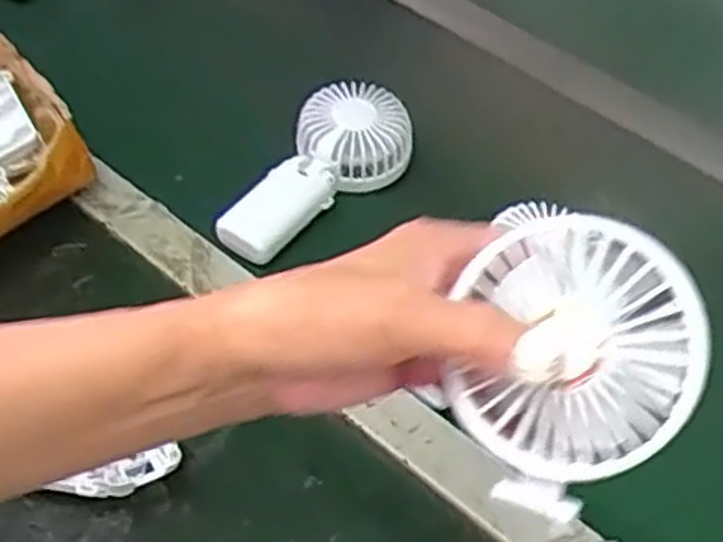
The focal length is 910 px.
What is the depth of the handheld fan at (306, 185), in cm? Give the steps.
Edge pixels: (388, 90), (258, 264)
Actual span ≈ 16.4 cm
Span in the image = √((388 - 258)² + (264 - 90)²) = 217 px
Distance = focal length · actual span / span in the image = 910 · 16.4 / 217 = 68.8 cm
